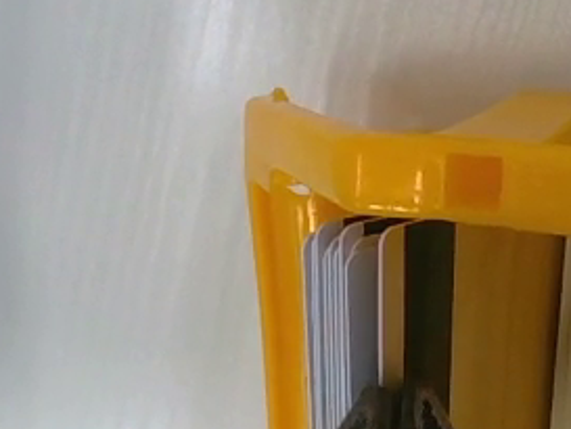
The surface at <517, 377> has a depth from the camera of 16.1 centimetres.
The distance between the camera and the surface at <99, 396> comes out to 23.9 centimetres.
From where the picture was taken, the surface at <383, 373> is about 13.0 centimetres away.
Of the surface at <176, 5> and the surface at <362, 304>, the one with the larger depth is the surface at <176, 5>.
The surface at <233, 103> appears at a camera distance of 19.8 centimetres.
